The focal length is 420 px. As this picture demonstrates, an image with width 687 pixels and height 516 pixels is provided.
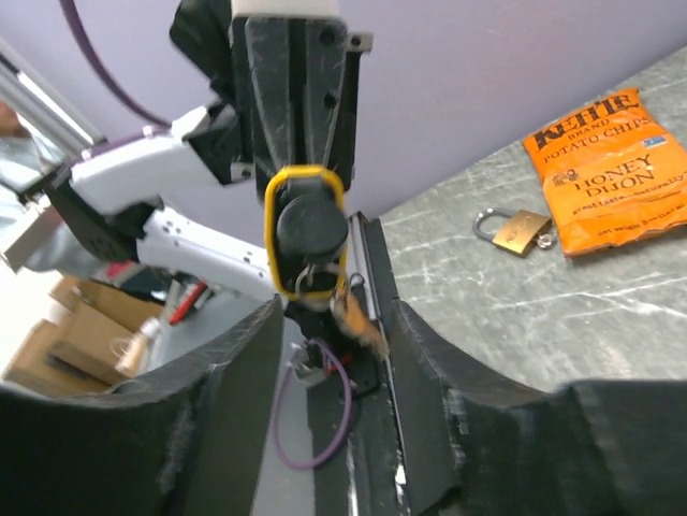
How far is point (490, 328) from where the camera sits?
0.520m

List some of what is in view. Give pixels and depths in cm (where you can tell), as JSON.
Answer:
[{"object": "orange chips bag", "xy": [607, 166], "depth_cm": 55.0}, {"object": "brass padlock", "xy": [514, 228], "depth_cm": 58.5}, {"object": "blurred brass key", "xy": [354, 316]}]

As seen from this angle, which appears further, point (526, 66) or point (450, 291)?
point (526, 66)

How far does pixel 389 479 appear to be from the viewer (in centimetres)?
46.3

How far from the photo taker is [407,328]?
0.110 metres

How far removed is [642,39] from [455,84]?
0.308 m

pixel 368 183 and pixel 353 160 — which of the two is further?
pixel 368 183

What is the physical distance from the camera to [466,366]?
87 millimetres

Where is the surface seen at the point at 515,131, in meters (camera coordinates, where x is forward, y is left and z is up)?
(0.760, -0.298, 0.224)

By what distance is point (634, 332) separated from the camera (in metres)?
0.424

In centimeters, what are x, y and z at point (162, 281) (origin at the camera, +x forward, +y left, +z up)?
(157.4, 70.6, -9.5)

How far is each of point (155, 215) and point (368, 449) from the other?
1.253 ft

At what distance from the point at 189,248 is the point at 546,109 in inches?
25.12

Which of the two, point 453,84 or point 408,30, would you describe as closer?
point 408,30

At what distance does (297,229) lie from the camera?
0.129 meters

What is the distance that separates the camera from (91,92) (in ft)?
2.176

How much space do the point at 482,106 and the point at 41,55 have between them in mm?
698

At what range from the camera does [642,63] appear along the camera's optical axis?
702mm
